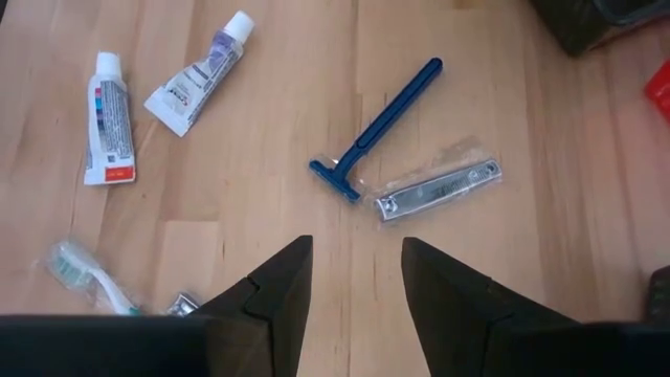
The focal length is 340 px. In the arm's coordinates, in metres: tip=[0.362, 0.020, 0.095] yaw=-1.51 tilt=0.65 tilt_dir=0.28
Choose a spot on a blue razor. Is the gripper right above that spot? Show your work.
Blue razor: at (333, 176)
Spot straight below the gripper: (377, 266)
Error right in the image ≈ -0.025 m
Error up in the image ≈ 0.056 m
Image right, in the arm's axes = (cos(yaw), sin(yaw)) = (cos(-1.51), sin(-1.51)) = (0.061, -0.998)
Image up, in the arm's axes = (-sin(yaw), cos(yaw)) = (0.998, 0.061)
Move = error right × image right + error up × image up = -0.025 × (0.061, -0.998) + 0.056 × (0.998, 0.061) = (0.054, 0.028) m
New position = tip + move = (0.362, 0.020) + (0.054, 0.028) = (0.416, 0.048) m
Distance to move = √(0.054² + 0.028²) = 0.061 m
Lined up (within 0.02 m)? 0.061 ≥ 0.02, so no
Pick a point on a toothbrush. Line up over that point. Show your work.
Toothbrush: at (75, 268)
Spot straight below the gripper: (377, 266)
Error right in the image ≈ -0.199 m
Error up in the image ≈ 0.000 m
Image right, in the arm's axes = (cos(yaw), sin(yaw)) = (cos(-1.51), sin(-1.51)) = (0.061, -0.998)
Image up, in the arm's axes = (-sin(yaw), cos(yaw)) = (0.998, 0.061)
Move = error right × image right + error up × image up = -0.199 × (0.061, -0.998) + 0.000 × (0.998, 0.061) = (-0.012, 0.199) m
New position = tip + move = (0.362, 0.020) + (-0.012, 0.199) = (0.350, 0.219) m
Distance to move = √((-0.012)² + 0.199²) = 0.199 m
Already lined up (within 0.02 m)? 0.199 ≥ 0.02, so no
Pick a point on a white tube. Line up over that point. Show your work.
White tube: at (175, 103)
Spot straight below the gripper: (377, 266)
Error right in the image ≈ -0.142 m
Error up in the image ≈ 0.118 m
Image right, in the arm's axes = (cos(yaw), sin(yaw)) = (cos(-1.51), sin(-1.51)) = (0.061, -0.998)
Image up, in the arm's axes = (-sin(yaw), cos(yaw)) = (0.998, 0.061)
Move = error right × image right + error up × image up = -0.142 × (0.061, -0.998) + 0.118 × (0.998, 0.061) = (0.109, 0.149) m
New position = tip + move = (0.362, 0.020) + (0.109, 0.149) = (0.471, 0.169) m
Distance to move = √(0.109² + 0.149²) = 0.185 m
Already lined up (within 0.02 m)? 0.185 ≥ 0.02, so no
